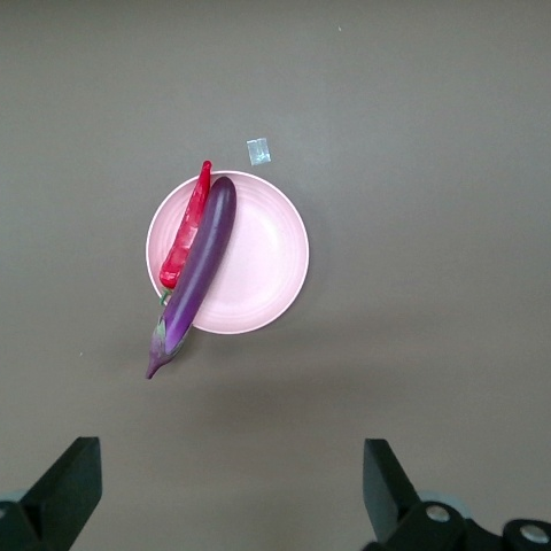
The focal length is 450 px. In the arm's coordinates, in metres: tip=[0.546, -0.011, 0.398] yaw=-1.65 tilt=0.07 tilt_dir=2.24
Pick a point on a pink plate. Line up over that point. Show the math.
Pink plate: at (260, 280)
Going straight down, the gripper lands at: (269, 288)
Offset right in the image ≈ -0.012 m
Offset up in the image ≈ 0.009 m
Image right, in the arm's axes = (cos(yaw), sin(yaw)) = (cos(-1.65), sin(-1.65)) = (-0.079, -0.997)
Image up, in the arm's axes = (-sin(yaw), cos(yaw)) = (0.997, -0.079)
Move = offset right × image right + offset up × image up = -0.012 × (-0.079, -0.997) + 0.009 × (0.997, -0.079) = (0.010, 0.011) m
Goal = tip + move = (0.546, -0.011) + (0.010, 0.011) = (0.556, 0.000) m
Distance to move = √(0.010² + 0.011²) = 0.015 m
Already lined up (within 0.02 m)? 0.015 < 0.02, so yes
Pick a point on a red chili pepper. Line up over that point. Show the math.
Red chili pepper: at (175, 261)
Going straight down, the gripper lands at: (269, 288)
Offset right in the image ≈ -0.111 m
Offset up in the image ≈ 0.037 m
Image right, in the arm's axes = (cos(yaw), sin(yaw)) = (cos(-1.65), sin(-1.65)) = (-0.079, -0.997)
Image up, in the arm's axes = (-sin(yaw), cos(yaw)) = (0.997, -0.079)
Move = offset right × image right + offset up × image up = -0.111 × (-0.079, -0.997) + 0.037 × (0.997, -0.079) = (0.046, 0.108) m
Goal = tip + move = (0.546, -0.011) + (0.046, 0.108) = (0.592, 0.097) m
Distance to move = √(0.046² + 0.108²) = 0.117 m
Already lined up (within 0.02 m)? 0.117 ≥ 0.02, so no
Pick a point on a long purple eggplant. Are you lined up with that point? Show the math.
Long purple eggplant: at (216, 226)
Going straight down, the gripper lands at: (269, 288)
Offset right in the image ≈ -0.058 m
Offset up in the image ≈ 0.077 m
Image right, in the arm's axes = (cos(yaw), sin(yaw)) = (cos(-1.65), sin(-1.65)) = (-0.079, -0.997)
Image up, in the arm's axes = (-sin(yaw), cos(yaw)) = (0.997, -0.079)
Move = offset right × image right + offset up × image up = -0.058 × (-0.079, -0.997) + 0.077 × (0.997, -0.079) = (0.081, 0.052) m
Goal = tip + move = (0.546, -0.011) + (0.081, 0.052) = (0.627, 0.041) m
Distance to move = √(0.081² + 0.052²) = 0.096 m
Lined up (within 0.02 m)? 0.096 ≥ 0.02, so no
